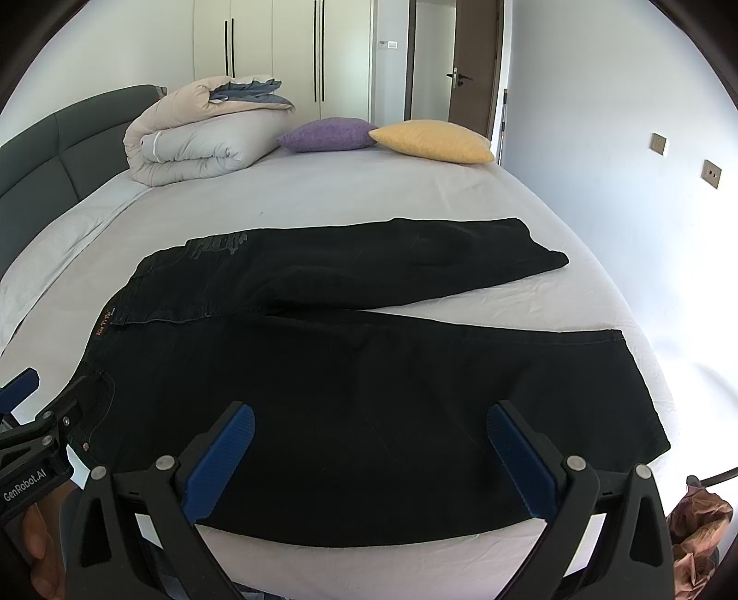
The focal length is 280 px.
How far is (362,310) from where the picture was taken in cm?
32.6

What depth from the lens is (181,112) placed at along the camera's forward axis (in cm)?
71.5

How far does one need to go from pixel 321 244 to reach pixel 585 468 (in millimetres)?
413

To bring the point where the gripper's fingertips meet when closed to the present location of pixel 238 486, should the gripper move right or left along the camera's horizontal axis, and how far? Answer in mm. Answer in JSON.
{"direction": "left", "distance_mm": 107}

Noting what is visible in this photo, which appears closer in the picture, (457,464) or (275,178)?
(457,464)

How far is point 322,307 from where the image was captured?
0.321 metres

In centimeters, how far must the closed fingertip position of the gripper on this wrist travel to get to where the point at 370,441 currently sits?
10.8

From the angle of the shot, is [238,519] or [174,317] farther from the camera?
[174,317]

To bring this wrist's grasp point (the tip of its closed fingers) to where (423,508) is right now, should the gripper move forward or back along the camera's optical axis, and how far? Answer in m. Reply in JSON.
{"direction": "forward", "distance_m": 0.051}

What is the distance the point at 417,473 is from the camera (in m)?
0.200

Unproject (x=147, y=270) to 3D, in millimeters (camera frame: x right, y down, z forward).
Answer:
(-387, -85, 383)

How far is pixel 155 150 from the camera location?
2.367 feet

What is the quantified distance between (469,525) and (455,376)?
0.140 m

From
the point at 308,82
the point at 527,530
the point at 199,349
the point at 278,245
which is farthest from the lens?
the point at 308,82

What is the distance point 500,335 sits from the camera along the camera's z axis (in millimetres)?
294

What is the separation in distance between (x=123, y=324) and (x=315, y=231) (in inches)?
13.45

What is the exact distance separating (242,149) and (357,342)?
912 millimetres

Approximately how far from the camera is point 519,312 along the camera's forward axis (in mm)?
323

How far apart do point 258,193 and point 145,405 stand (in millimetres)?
565

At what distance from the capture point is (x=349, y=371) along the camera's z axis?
0.265 metres

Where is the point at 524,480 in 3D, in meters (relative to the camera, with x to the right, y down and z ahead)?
(0.055, 0.057, 0.078)

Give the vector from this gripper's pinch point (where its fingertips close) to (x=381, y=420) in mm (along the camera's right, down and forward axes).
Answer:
(9, 49, 102)

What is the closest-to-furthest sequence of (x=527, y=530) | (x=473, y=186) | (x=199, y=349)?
(x=527, y=530), (x=199, y=349), (x=473, y=186)

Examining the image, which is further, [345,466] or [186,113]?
[186,113]

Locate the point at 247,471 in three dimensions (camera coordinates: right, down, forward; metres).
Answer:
(-0.099, 0.124, 0.194)

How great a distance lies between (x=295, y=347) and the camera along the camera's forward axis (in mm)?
282

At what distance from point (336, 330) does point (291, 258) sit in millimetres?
149
